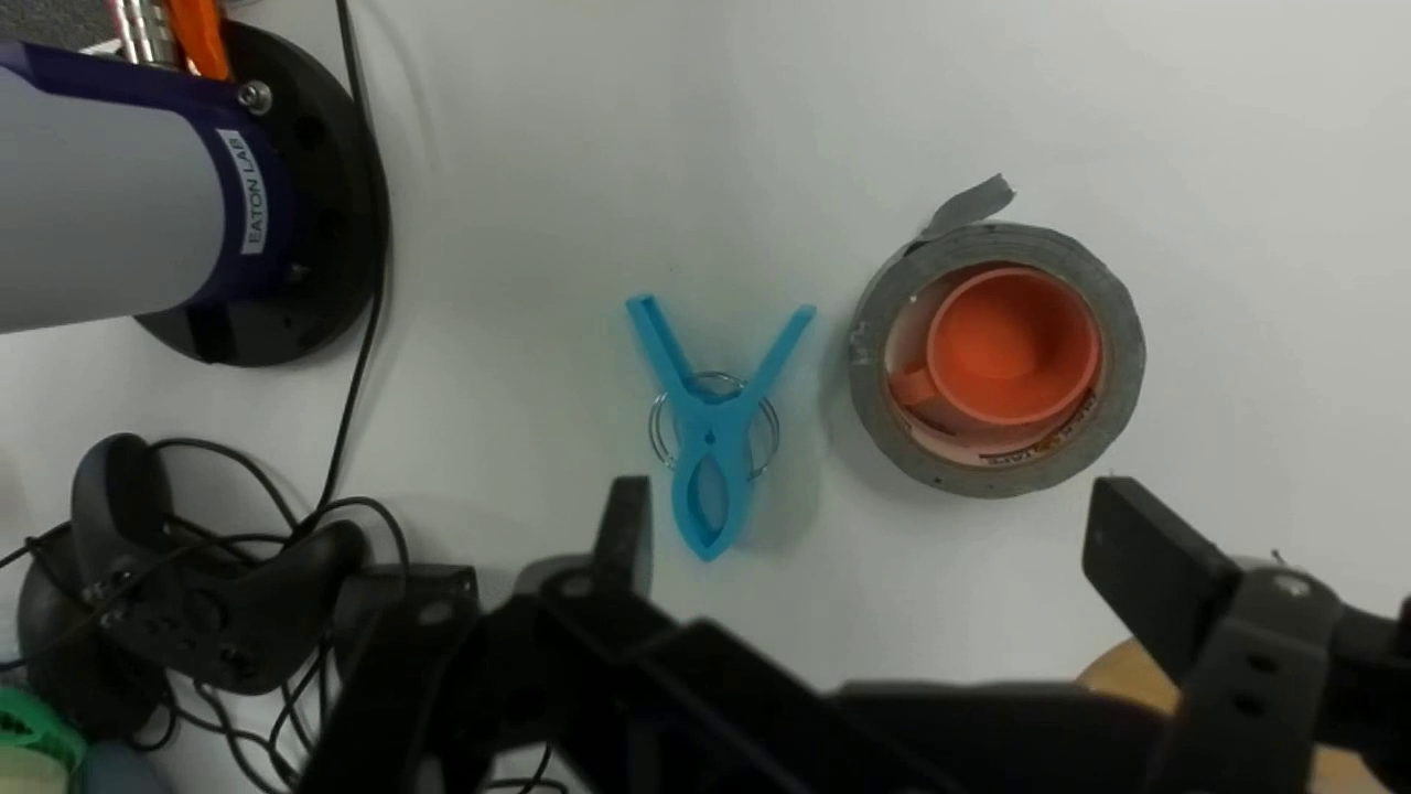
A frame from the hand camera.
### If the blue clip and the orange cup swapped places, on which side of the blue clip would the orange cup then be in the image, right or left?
left

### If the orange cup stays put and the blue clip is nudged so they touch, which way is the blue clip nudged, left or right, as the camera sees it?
right

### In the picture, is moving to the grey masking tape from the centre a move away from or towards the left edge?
away from

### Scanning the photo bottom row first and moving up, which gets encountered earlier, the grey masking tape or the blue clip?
the blue clip

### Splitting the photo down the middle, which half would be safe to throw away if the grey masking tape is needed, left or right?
left

